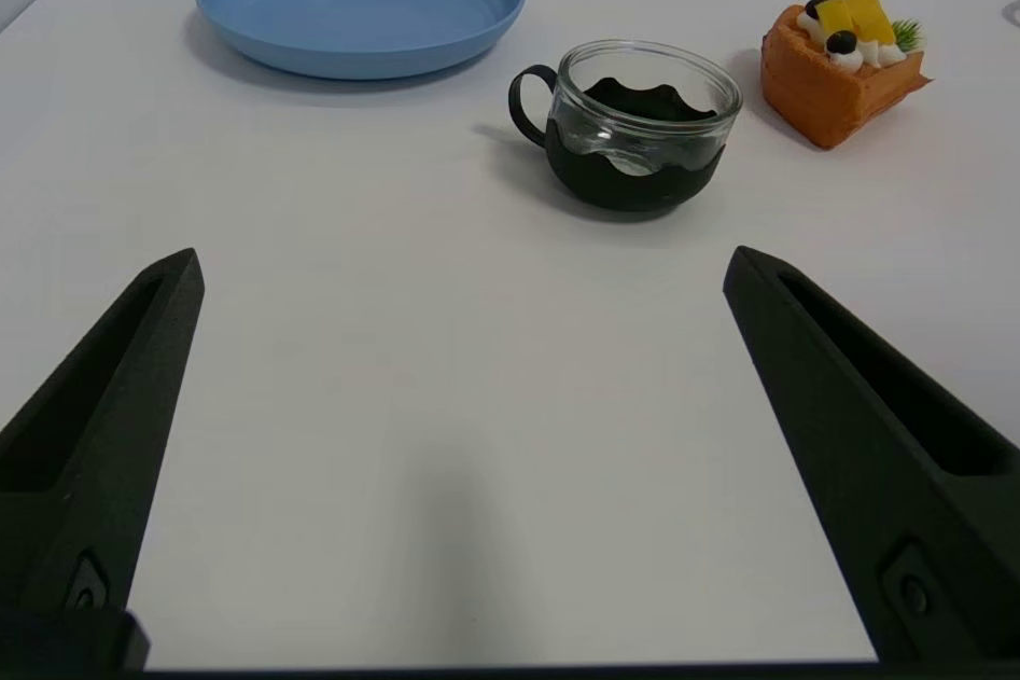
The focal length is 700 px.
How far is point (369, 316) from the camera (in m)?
0.258
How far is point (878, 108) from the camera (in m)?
0.349
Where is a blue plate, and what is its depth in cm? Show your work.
Pixel: (336, 4)
Opposite edges: (198, 7), (521, 7)
Size in pixels = 521 - 198 = 323 px
Real size ≈ 19.7 cm
Depth = focal length × real size / size in pixels = 700 × 19.7 / 323 = 42.7 cm
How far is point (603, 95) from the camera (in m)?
0.314
